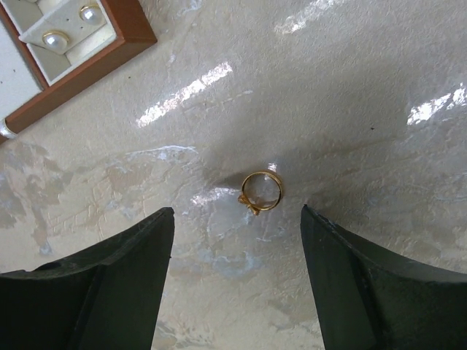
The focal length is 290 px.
gripper to the wooden jewelry box at column 60, row 45: go left or go right?
Left
Question for the scene: gripper goes 100 mm ahead in its facing direction — is the wooden jewelry box at column 60, row 45 still beyond it? Write 1 for yes and 0 for no.
0
